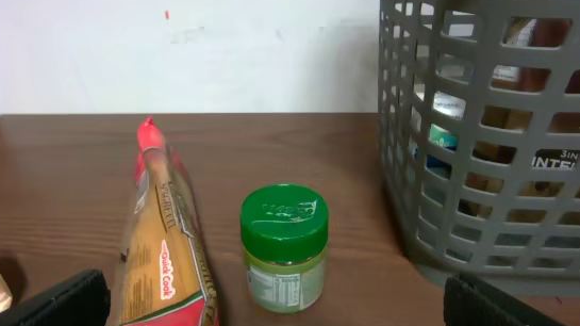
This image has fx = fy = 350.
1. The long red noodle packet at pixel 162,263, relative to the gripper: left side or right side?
Left, that's it.
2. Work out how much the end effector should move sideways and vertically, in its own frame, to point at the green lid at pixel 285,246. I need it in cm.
To center the green lid at pixel 285,246 on the tool axis, the gripper moves 0.8 cm to the right and 7.9 cm down.
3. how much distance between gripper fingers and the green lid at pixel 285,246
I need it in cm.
About 14.2 cm.
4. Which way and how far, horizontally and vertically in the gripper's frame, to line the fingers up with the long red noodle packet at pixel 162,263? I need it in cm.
Go 8.6 cm to the left and 11.1 cm down.
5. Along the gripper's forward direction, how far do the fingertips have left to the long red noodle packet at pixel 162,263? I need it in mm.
About 135 mm, forward only.
